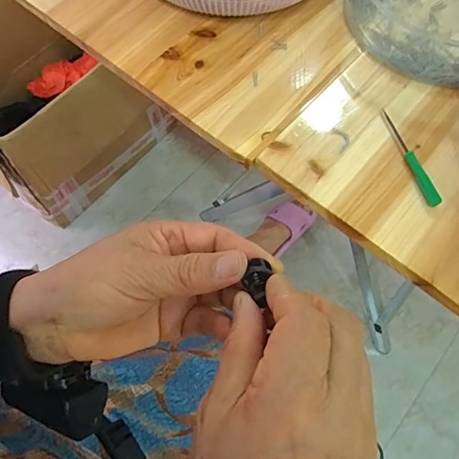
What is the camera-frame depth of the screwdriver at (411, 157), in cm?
35.7
